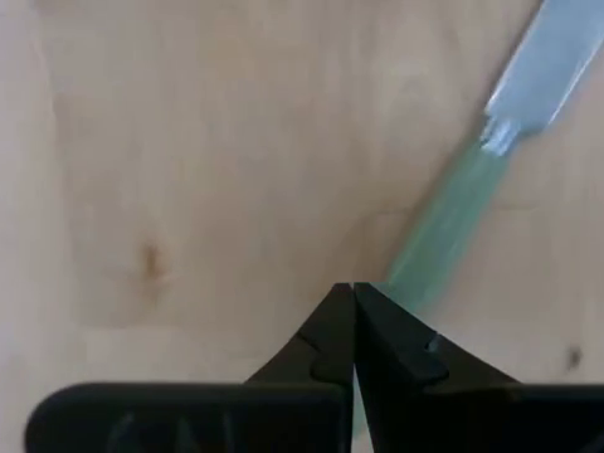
Suppose the image is cut in two down the middle and only the right piece is saved. Is the green handle in the saved piece?

Yes

Which way should the gripper drift, left or right, to bump into the green handle?

Right

